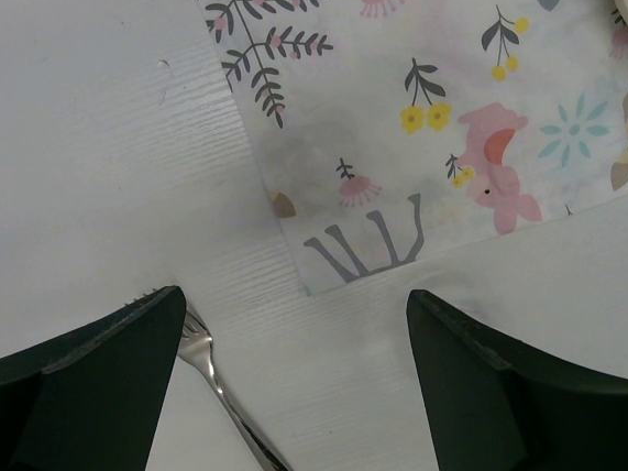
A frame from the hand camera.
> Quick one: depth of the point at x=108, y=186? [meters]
0.240 m
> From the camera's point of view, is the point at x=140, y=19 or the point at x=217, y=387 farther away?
the point at x=217, y=387
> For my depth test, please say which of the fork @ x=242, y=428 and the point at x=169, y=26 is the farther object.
the fork @ x=242, y=428
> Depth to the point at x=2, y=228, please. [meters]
0.244 m
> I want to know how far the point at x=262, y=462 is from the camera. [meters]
0.290 m
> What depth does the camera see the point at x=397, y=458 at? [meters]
0.295 m
